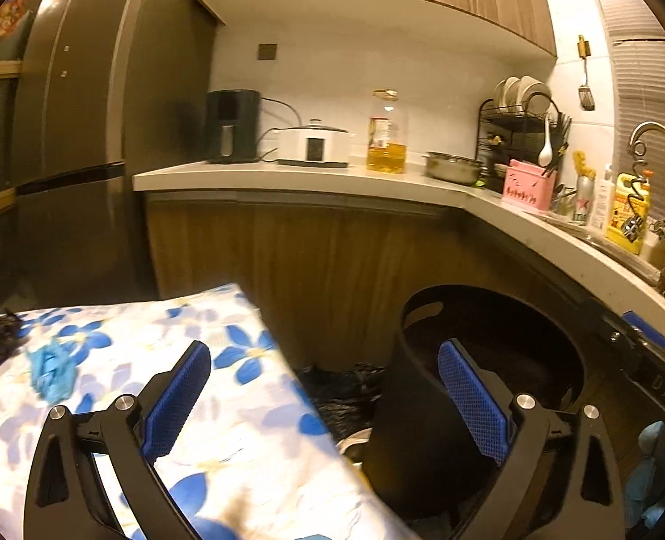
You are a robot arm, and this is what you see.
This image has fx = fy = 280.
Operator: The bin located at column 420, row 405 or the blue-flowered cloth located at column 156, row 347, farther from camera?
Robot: the blue-flowered cloth
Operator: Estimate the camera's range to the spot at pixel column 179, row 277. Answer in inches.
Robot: 32.0 inches
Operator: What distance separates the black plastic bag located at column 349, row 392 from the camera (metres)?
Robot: 0.786 metres
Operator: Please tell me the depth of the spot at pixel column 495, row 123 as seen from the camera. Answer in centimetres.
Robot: 104.0 centimetres
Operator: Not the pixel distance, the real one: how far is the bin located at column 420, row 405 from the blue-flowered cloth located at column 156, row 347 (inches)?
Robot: 11.8 inches
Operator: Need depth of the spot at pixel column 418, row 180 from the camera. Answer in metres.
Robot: 0.789 metres
